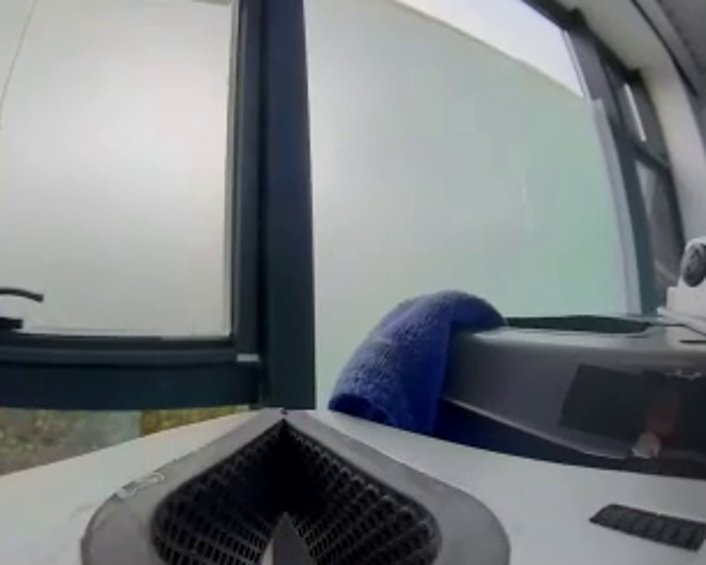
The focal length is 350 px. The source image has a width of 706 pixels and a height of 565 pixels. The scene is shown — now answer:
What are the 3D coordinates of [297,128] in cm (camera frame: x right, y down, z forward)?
(-9.3, -27.4, 57.6)

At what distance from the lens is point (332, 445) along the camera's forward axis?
0.092m

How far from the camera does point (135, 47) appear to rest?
0.518 meters

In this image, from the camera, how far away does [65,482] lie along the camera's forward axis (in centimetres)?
5.8

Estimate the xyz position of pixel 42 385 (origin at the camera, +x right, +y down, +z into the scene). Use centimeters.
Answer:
(-43.6, 16.7, 37.9)

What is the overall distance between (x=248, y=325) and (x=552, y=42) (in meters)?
2.079

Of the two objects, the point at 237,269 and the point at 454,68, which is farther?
the point at 454,68

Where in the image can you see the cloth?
[410, 360]

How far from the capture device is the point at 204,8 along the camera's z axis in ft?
1.967

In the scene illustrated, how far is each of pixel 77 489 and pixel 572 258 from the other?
1.505m

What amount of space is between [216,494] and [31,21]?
0.895m

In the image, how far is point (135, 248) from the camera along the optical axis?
51.2 centimetres

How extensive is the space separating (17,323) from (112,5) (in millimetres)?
681

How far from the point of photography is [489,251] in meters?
0.975

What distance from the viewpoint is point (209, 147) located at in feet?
1.939

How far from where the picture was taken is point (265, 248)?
536mm

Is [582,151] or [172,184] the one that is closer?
[172,184]

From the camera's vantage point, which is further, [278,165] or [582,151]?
[582,151]
